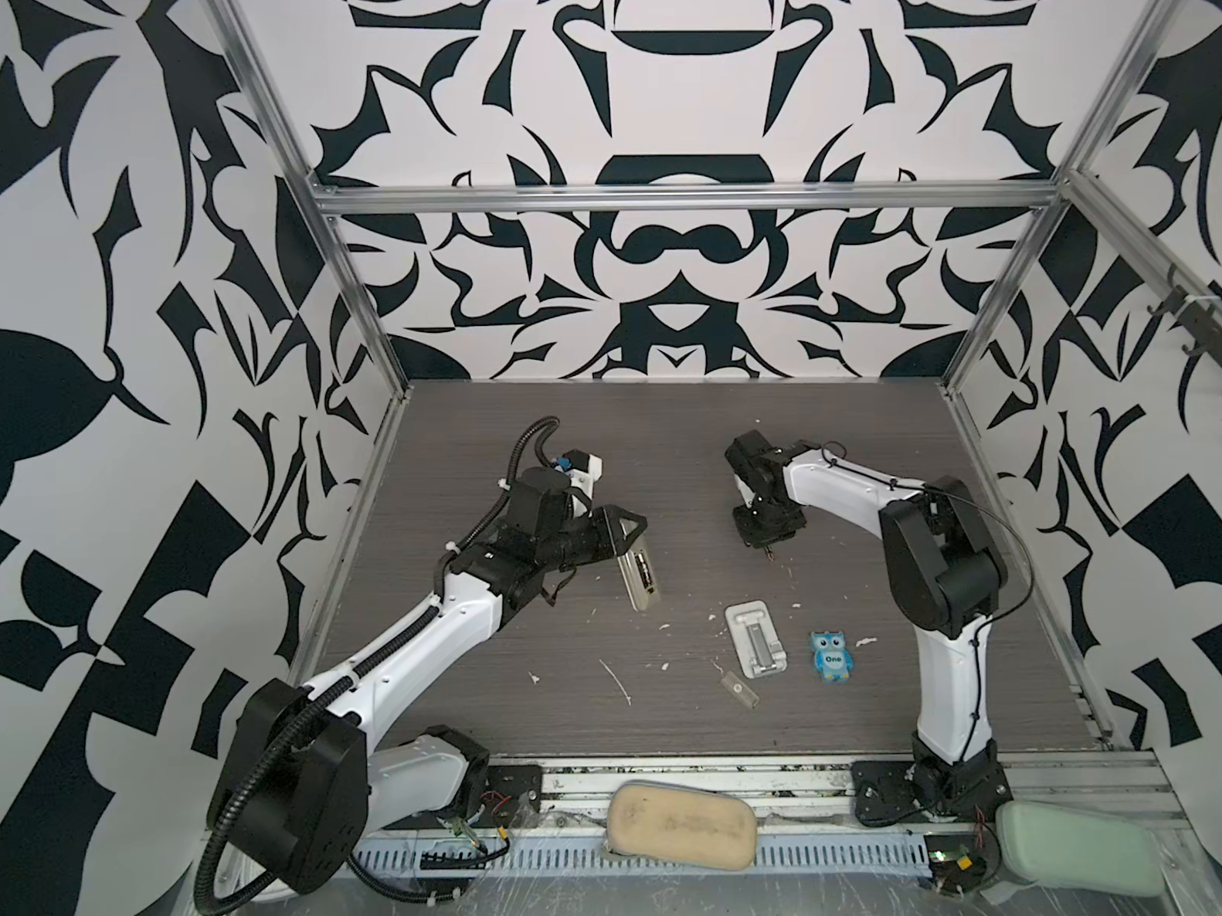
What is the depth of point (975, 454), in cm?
117.4
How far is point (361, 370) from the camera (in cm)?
114.0
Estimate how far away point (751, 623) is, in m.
0.88
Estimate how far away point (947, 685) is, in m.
0.60
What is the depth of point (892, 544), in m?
0.56
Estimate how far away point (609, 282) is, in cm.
110.0
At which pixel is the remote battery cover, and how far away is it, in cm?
(732, 682), 84.4 cm
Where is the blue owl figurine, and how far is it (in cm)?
(832, 658), 85.2 cm
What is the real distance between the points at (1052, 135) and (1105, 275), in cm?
23.1
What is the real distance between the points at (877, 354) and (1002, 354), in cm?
22.6
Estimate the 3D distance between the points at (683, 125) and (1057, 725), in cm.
101.4
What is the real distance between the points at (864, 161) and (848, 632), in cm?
73.3
